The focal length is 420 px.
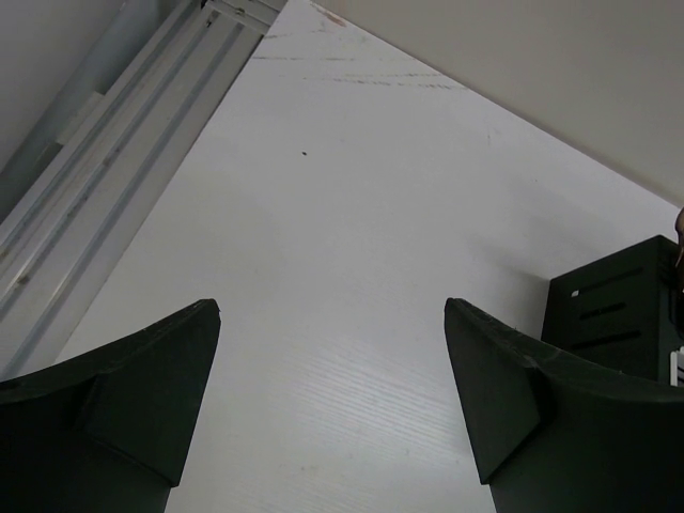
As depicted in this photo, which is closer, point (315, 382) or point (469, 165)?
point (315, 382)

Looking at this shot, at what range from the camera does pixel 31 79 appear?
379 mm

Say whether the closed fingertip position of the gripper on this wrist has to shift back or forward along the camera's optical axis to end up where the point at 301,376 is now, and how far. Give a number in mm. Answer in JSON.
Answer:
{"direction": "forward", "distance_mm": 197}

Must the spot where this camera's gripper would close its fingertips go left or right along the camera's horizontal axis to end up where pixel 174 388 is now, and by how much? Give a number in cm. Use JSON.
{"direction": "left", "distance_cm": 4.0}

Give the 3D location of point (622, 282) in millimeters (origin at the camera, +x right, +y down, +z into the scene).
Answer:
(248, 18, 370)

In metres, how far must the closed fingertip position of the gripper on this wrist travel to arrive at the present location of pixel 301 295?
0.225

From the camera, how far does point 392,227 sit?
16.84 inches

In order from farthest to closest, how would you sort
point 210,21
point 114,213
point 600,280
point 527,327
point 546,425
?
point 210,21 → point 527,327 → point 600,280 → point 114,213 → point 546,425

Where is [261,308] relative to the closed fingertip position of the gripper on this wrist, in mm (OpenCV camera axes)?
(-65, 23, 206)

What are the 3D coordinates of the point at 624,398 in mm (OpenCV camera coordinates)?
(39, 19, 58)

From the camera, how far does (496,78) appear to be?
1.711ft

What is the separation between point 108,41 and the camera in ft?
1.580

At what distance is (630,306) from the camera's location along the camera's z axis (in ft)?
1.149

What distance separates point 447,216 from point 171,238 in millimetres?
279

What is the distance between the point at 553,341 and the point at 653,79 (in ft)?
1.046

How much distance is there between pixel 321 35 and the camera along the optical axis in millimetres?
490

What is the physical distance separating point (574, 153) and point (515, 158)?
108 mm

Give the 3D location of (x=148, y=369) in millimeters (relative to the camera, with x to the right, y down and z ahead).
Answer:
(-46, 25, 97)

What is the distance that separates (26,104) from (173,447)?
0.416 metres

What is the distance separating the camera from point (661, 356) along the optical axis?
12.06 inches

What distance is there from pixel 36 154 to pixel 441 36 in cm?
46.3

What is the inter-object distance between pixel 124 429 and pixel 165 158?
1.148 feet

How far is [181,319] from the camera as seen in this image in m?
0.120

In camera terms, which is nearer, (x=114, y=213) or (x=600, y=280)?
(x=114, y=213)

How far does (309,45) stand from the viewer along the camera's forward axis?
0.479 metres

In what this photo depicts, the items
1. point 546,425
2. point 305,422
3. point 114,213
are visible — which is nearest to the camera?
point 546,425
